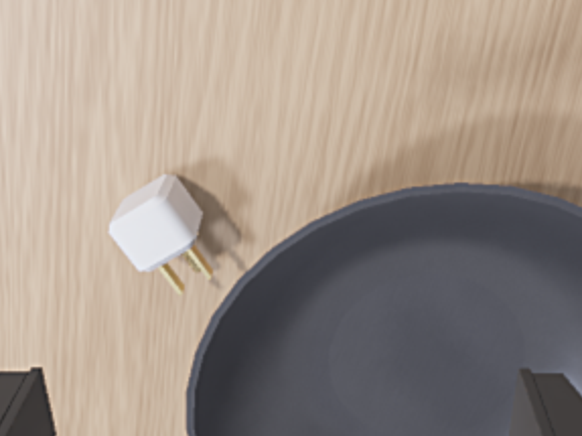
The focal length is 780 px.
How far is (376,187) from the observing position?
0.29m

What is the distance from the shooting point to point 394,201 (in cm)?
25.2

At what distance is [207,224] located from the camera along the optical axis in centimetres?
30.0

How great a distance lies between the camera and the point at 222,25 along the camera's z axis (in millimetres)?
270

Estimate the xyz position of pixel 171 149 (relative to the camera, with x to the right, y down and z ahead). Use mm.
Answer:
(-44, -25, 288)

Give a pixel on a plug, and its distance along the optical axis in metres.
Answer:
(161, 230), 0.269 metres

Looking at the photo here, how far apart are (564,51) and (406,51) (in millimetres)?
56

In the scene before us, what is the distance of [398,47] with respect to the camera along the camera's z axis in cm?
27.2

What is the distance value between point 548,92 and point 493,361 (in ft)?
0.37

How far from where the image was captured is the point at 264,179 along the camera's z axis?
29.2 cm

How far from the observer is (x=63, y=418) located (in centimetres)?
33.7

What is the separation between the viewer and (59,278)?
310mm

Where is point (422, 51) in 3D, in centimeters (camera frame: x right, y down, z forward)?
(4.6, -5.8, 27.3)

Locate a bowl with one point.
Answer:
(416, 386)
